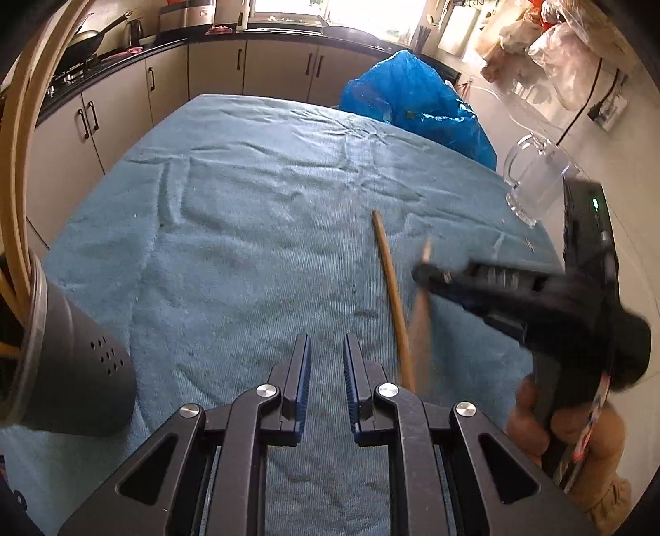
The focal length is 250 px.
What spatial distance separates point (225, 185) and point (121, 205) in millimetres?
112

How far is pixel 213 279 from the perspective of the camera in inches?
6.67

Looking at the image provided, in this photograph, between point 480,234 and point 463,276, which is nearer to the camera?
point 463,276

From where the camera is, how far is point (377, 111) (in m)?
0.529

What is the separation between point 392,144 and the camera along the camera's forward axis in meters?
0.341

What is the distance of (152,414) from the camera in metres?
0.110

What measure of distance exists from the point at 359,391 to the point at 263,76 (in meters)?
1.446

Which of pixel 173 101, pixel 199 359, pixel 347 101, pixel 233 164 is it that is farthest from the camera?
pixel 173 101

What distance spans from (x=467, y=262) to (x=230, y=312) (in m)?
0.230

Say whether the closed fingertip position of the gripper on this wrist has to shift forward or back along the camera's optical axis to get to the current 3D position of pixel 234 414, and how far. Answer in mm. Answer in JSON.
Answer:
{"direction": "back", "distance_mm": 71}

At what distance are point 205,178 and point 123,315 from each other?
154 mm

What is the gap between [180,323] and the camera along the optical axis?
5.78 inches

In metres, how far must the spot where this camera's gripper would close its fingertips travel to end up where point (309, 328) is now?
0.039

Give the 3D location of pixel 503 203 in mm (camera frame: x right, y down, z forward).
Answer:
(302, -124, 347)

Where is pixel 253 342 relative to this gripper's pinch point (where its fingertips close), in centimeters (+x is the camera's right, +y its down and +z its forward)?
(-4.8, 0.8, 2.3)

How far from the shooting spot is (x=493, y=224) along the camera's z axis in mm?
298

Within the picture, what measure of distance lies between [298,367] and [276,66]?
1403 mm

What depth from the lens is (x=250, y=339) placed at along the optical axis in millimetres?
154

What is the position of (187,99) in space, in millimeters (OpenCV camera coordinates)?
(-826, -1032, 1041)

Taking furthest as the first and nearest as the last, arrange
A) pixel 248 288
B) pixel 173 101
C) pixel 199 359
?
pixel 173 101 → pixel 248 288 → pixel 199 359

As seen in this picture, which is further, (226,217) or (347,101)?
(347,101)

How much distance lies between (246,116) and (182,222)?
0.222 m

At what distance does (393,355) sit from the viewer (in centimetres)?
17.1

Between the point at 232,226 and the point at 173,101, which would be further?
the point at 173,101

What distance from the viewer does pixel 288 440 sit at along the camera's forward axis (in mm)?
61

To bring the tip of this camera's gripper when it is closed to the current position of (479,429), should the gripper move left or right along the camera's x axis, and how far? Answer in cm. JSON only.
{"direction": "right", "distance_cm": 4.3}

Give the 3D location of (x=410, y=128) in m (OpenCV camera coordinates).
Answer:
(0.177, -0.318, 0.458)
